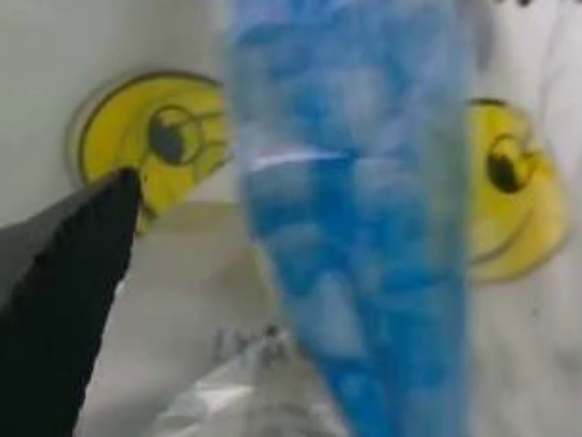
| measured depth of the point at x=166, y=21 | 0.247 metres |
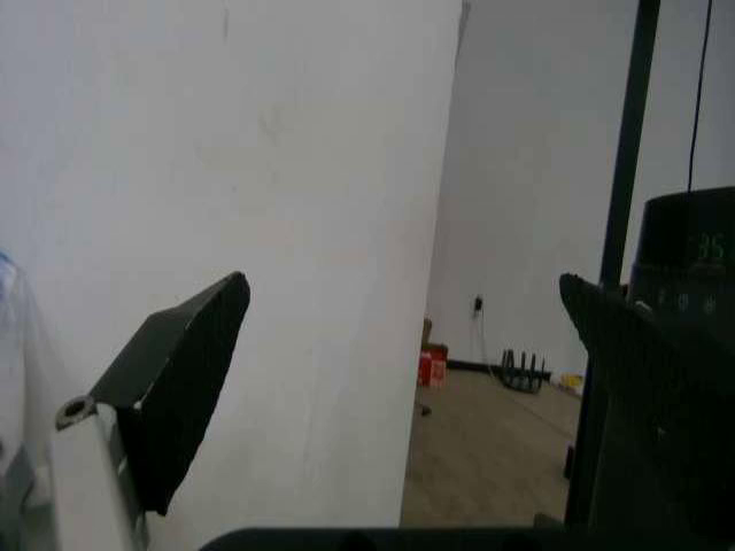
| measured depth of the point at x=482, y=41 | 2.413 metres |
